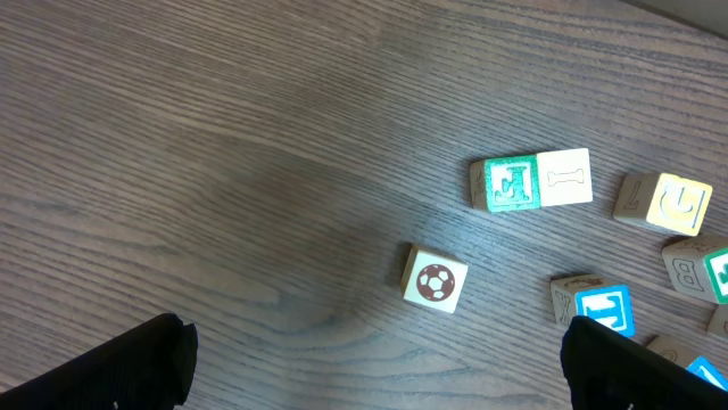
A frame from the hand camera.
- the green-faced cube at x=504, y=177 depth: 0.209 meters.
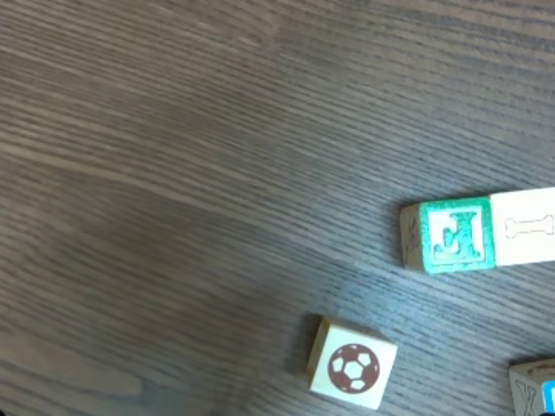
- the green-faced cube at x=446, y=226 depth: 0.209 meters.
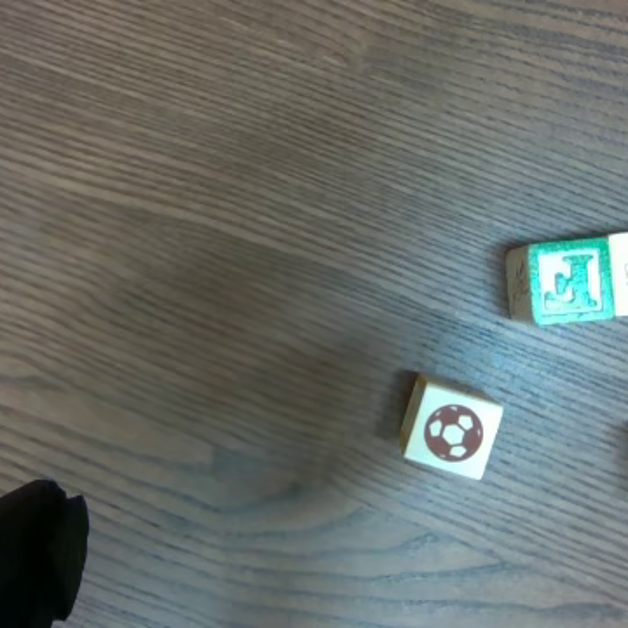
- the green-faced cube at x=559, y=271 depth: 0.209 meters.
